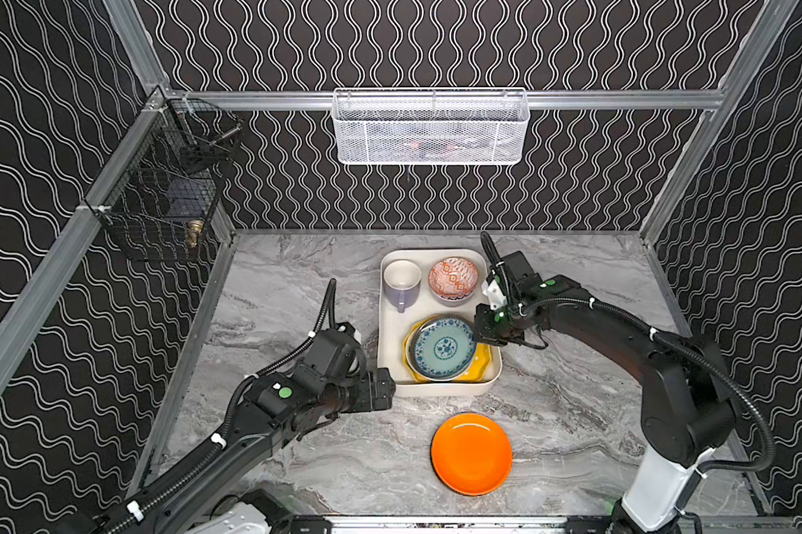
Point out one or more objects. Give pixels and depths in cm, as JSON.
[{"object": "orange rimmed plate underneath", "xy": [468, 444], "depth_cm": 85.3}, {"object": "red patterned bowl", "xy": [454, 281], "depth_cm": 107.3}, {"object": "lavender bowl", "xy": [448, 292], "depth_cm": 106.1}, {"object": "lavender mug", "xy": [402, 280], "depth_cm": 107.6}]
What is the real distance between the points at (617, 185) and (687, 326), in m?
0.40
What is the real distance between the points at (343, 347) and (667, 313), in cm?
84.7
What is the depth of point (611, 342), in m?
0.56
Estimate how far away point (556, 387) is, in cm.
94.5
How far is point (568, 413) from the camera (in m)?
0.91
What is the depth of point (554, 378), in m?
0.96
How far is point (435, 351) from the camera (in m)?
0.94
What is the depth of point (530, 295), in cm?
67.8
